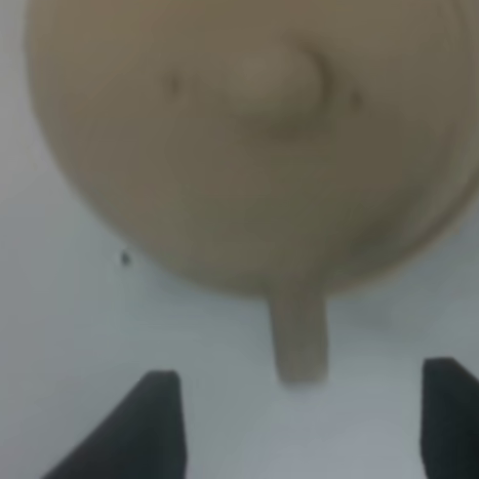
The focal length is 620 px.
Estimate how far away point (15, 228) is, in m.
0.16
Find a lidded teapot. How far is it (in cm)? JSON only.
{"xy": [271, 121], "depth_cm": 15.4}
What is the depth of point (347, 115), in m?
0.15
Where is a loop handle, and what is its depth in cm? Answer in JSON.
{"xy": [298, 341], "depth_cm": 16.9}
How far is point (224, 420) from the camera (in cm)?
17.6
